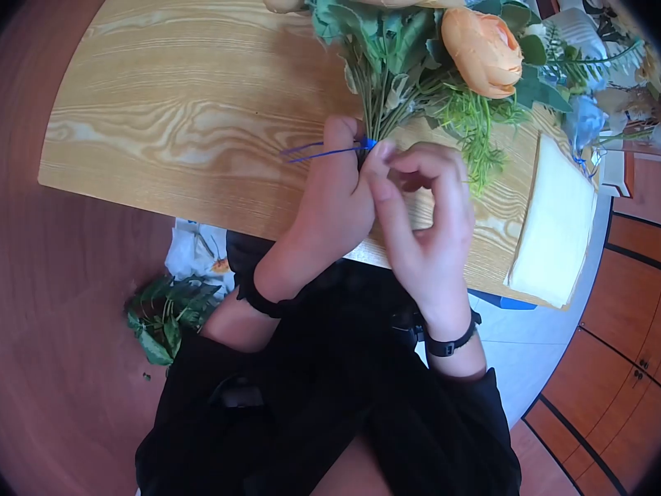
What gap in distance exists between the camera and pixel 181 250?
0.885 m

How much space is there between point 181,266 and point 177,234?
13.4 cm

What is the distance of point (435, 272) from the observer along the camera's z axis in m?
0.188

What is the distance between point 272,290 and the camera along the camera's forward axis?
24.4 centimetres

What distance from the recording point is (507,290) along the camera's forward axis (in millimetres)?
354

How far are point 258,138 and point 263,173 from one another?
43mm

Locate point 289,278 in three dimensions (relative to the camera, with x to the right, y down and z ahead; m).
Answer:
(-0.039, 0.029, 0.239)

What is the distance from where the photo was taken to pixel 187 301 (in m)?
0.853

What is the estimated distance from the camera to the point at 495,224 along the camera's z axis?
0.323 metres

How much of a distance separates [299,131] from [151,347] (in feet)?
2.934

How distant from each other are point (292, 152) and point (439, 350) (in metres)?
0.269

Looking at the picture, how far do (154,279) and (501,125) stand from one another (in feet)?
3.882

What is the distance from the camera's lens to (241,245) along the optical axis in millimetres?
481

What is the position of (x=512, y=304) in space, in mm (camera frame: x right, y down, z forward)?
(638, 193, 708)

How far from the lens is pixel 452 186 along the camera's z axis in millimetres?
156

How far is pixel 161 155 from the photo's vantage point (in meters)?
0.253

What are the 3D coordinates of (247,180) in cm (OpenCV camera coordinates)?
(-9.5, -7.8, 27.5)

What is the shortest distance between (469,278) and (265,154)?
32.4cm
